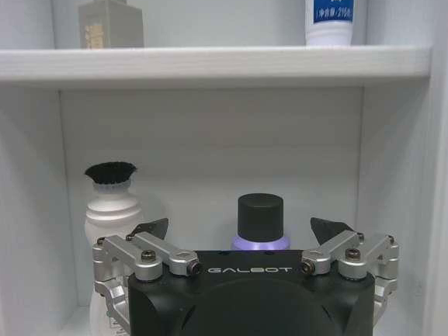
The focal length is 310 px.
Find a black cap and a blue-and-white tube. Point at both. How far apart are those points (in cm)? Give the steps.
Black cap: at (261, 222), depth ≈ 21.3 cm
Blue-and-white tube: at (331, 3), depth ≈ 21.2 cm
Gap across the image ≈ 16.1 cm
Depth gap = 21.3 − 21.2 = 0.1 cm
Straight-line distance = √(gap across the image² + depth gap²) = √(16.1² + 0.1²) = 16.1 cm
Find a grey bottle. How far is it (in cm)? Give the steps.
Location: (112, 22)
Edges: (78, 22), (142, 20)
Apparent size = √((142 − 78)² + (22 − 20)²) = 64 px
Real size ≈ 4.5 cm
Distance from the camera = focal length × real size / apparent size = 310 × 4.5 / 64 = 21.8 cm
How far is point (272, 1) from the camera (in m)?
0.253
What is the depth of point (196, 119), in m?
0.271
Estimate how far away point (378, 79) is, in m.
0.196
